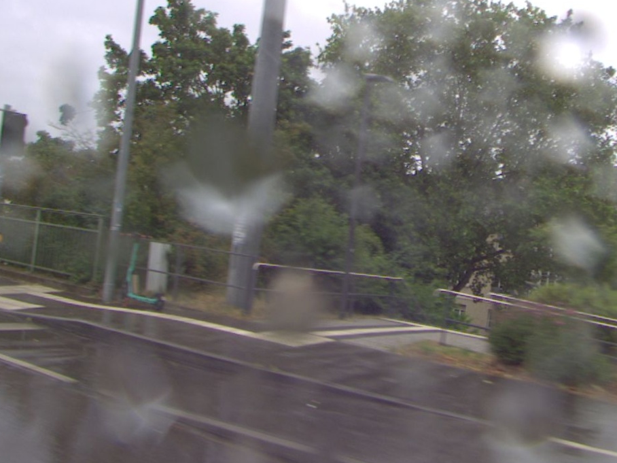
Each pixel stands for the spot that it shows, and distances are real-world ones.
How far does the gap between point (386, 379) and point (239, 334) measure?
2.81 meters

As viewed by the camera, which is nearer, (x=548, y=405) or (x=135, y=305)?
(x=548, y=405)

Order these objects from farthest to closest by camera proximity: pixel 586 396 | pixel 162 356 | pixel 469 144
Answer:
pixel 469 144 > pixel 162 356 > pixel 586 396

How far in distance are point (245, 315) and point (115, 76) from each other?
1360 cm

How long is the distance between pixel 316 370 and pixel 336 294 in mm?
6258

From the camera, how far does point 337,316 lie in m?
13.8

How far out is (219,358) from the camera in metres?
7.98

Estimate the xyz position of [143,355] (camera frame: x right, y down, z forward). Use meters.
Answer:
(-2.04, 1.50, 8.56)

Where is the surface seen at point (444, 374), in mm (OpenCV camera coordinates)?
(1679, 1695, 8109)

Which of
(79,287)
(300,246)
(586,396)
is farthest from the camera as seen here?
(300,246)

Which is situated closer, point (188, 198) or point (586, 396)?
point (586, 396)

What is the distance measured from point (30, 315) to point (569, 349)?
760cm

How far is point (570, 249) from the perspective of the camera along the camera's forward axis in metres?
13.7

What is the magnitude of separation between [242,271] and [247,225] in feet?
2.51

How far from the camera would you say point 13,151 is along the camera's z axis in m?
12.4

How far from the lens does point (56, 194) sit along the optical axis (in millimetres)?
17089

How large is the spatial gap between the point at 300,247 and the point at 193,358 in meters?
5.85

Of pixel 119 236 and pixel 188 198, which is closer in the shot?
pixel 119 236

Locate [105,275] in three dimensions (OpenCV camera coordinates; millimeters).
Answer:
(-3740, 794, 12849)

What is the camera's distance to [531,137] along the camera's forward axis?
35.3 metres

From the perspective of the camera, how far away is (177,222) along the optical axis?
13890 millimetres

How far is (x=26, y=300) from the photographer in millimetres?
11955

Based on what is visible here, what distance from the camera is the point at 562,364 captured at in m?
7.90
